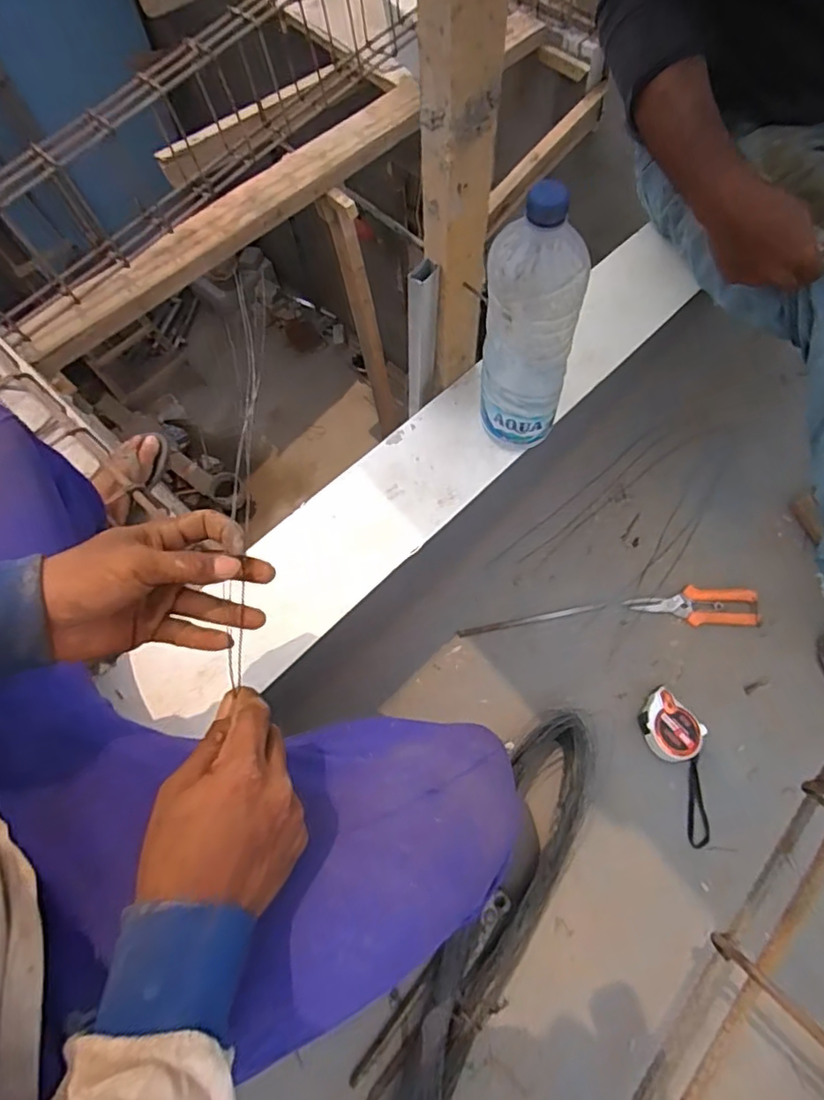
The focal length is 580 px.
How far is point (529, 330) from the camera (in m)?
0.514
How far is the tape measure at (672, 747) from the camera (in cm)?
71.8
